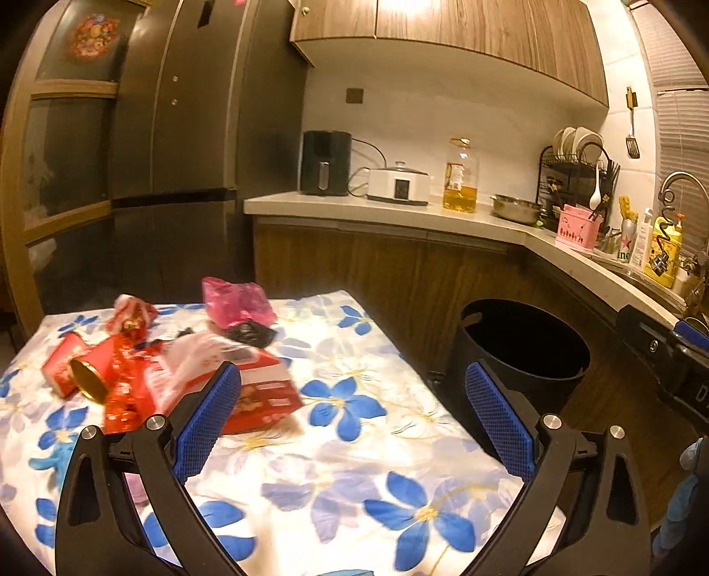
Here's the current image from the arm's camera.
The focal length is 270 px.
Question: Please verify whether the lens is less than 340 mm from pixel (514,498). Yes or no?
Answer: Yes.

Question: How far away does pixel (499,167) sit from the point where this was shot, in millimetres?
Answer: 1196

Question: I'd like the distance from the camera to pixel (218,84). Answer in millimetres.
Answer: 614

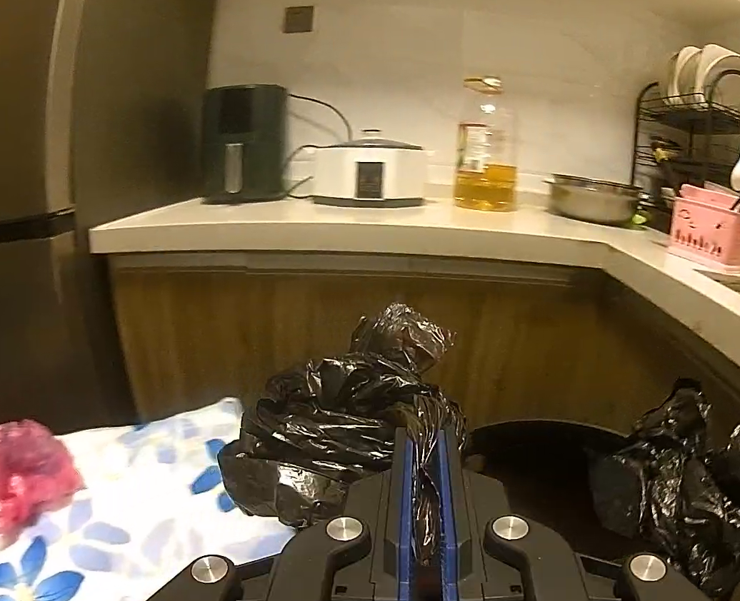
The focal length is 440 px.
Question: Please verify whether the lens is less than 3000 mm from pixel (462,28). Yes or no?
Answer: Yes.

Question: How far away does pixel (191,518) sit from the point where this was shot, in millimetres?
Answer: 316

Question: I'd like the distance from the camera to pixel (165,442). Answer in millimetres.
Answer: 419

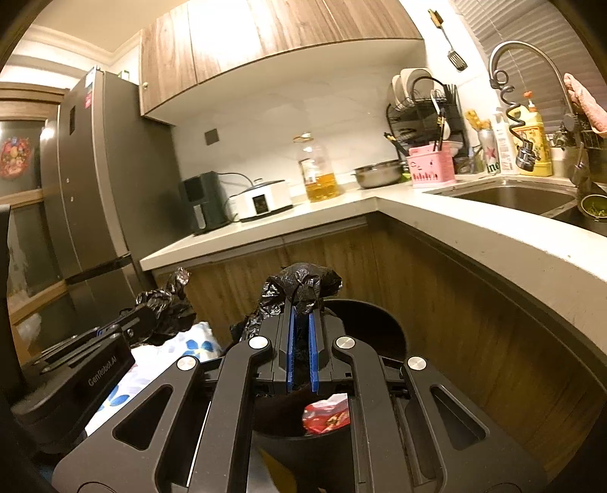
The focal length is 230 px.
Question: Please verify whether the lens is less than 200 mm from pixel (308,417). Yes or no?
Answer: No.

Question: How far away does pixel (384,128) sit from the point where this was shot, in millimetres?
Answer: 1178

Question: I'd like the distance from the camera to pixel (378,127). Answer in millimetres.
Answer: 1180

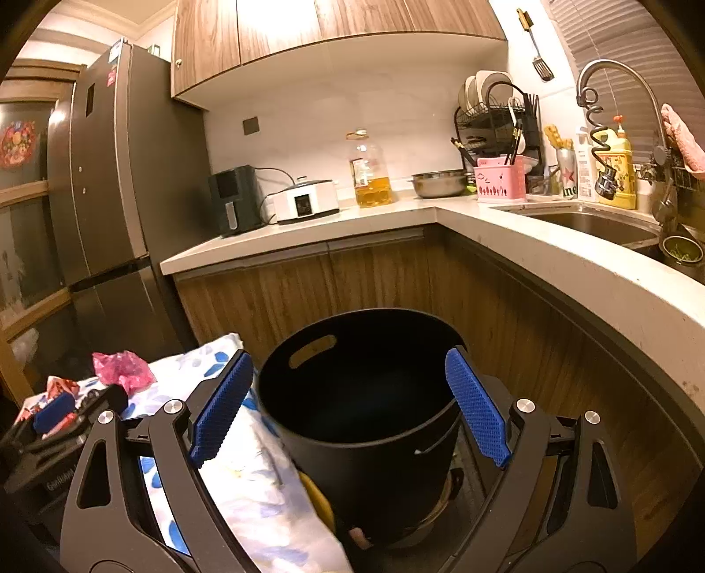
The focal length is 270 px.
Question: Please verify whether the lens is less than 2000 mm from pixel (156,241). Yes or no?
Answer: Yes.

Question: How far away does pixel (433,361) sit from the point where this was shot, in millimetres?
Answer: 330

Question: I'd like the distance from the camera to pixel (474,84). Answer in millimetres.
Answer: 791

